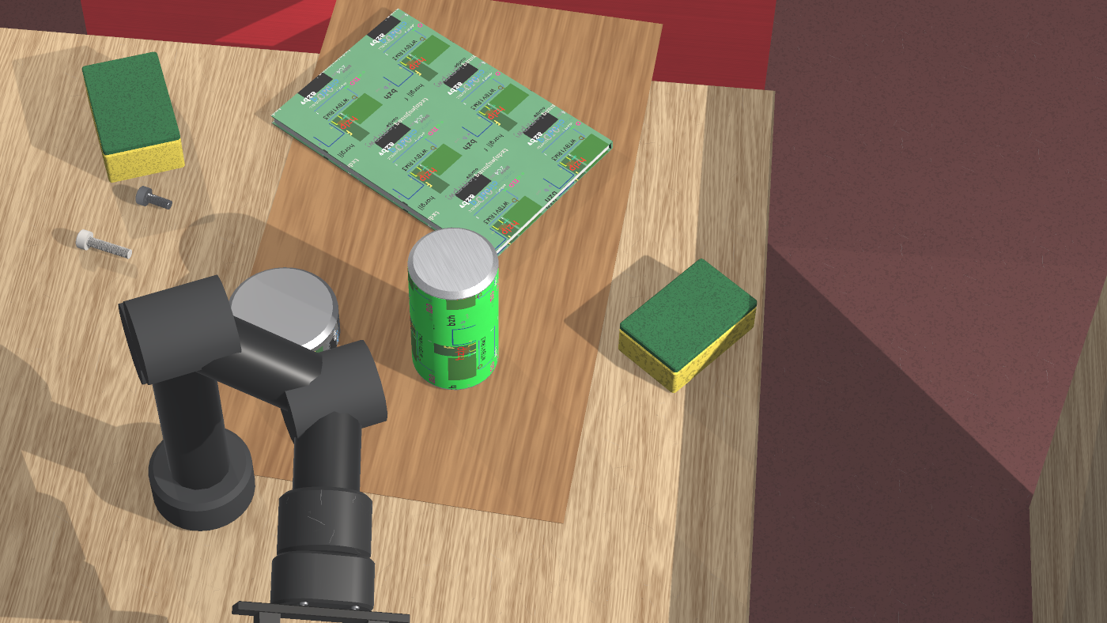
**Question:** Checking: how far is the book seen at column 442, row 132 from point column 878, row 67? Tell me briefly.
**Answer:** I'd say 1.03m.

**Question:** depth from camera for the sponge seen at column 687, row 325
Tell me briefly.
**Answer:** Depth: 1.81m.

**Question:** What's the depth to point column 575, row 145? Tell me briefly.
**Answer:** I'd estimate 1.95m.

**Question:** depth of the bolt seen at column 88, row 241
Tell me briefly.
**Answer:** Around 1.88m.

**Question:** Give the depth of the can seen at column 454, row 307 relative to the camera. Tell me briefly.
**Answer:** It's roughly 1.73m from the lens.

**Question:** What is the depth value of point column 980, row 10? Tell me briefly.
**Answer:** 2.92m or so.

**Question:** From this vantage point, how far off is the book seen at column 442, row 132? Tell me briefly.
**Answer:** It's roughly 1.95m from the lens.

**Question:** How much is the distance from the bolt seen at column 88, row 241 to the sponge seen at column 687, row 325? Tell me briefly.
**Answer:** 0.48m or so.

